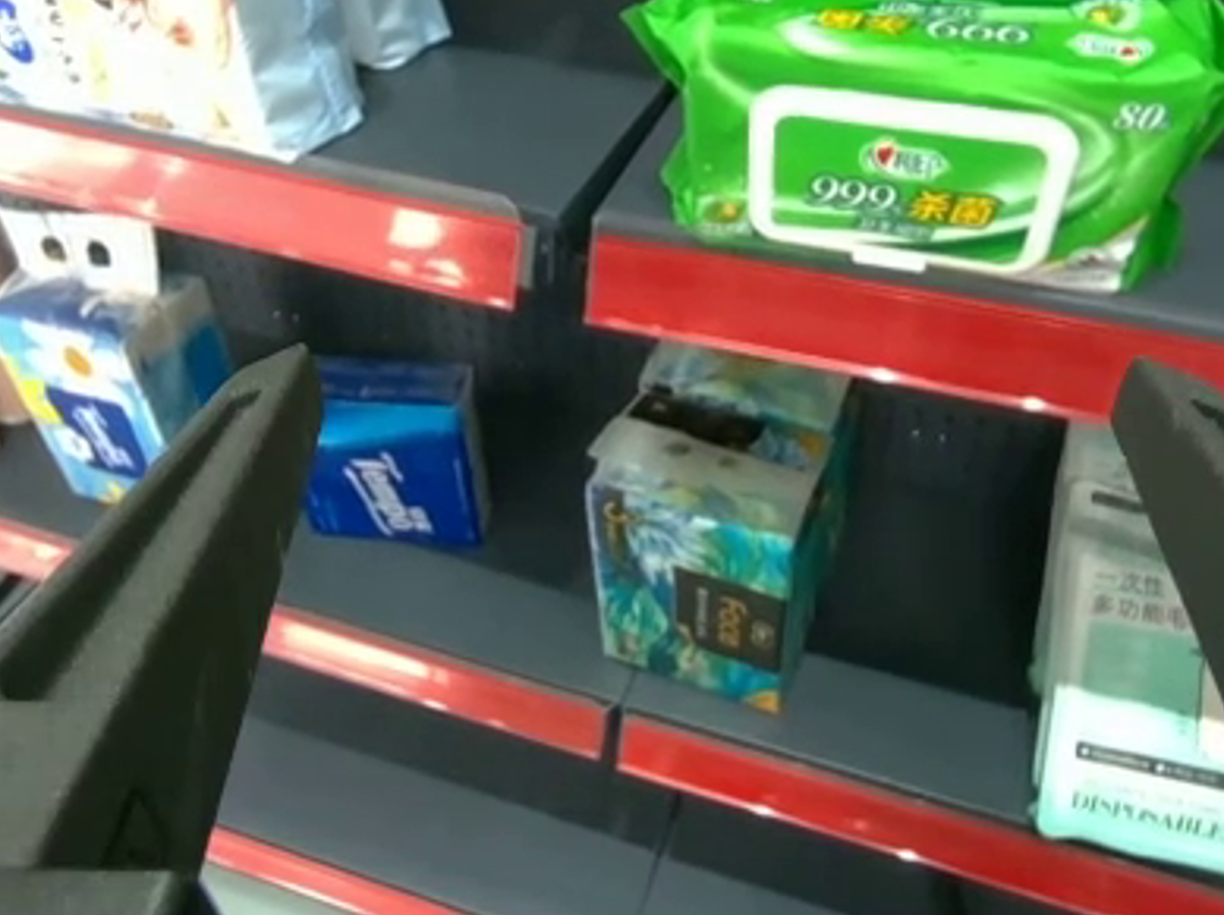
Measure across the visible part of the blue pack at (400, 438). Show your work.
Physical size ≈ 15.3 cm
Edge pixels: (394, 535), (405, 363)
Size in pixels = √((405 - 394)² + (535 - 363)²) = 172 px
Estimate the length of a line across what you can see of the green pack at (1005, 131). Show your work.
Physical size ≈ 19.3 cm
Edge pixels: (684, 113), (1209, 144)
Size in pixels = √((1209 - 684)² + (144 - 113)²) = 526 px
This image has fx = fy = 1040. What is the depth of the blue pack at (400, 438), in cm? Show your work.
Distance from the camera = focal length · physical size / size in pixels = 1040 · 15.3 / 172 = 92.5 cm
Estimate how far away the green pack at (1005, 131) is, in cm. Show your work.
Distance from the camera = focal length · physical size / size in pixels = 1040 · 19.3 / 526 = 38.2 cm
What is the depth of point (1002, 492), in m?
0.887
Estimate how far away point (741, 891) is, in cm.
110.4
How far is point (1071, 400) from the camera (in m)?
0.429
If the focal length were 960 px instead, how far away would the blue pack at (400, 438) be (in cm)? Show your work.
Distance from the camera = focal length · physical size / size in pixels = 960 · 15.3 / 172 = 85.4 cm
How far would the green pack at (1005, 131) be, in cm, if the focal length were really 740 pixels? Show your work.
Distance from the camera = focal length · physical size / size in pixels = 740 · 19.3 / 526 = 27.2 cm
